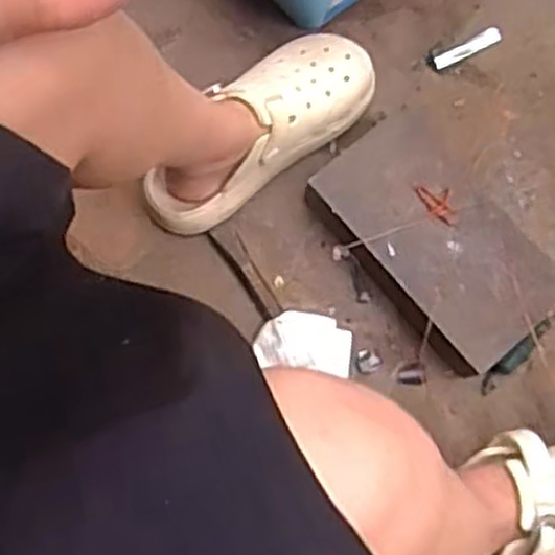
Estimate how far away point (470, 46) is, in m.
0.838
